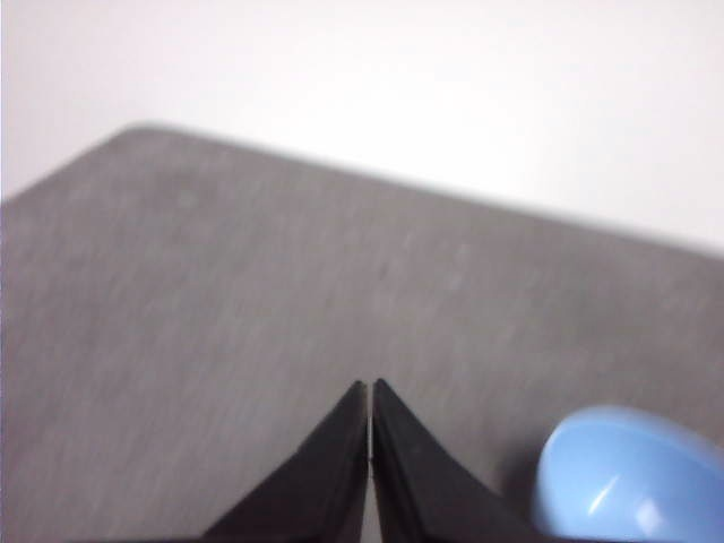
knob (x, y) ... knob not visible
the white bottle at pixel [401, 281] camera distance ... not in the image
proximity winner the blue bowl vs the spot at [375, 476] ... the spot at [375, 476]
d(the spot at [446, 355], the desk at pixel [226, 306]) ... 7.0 inches
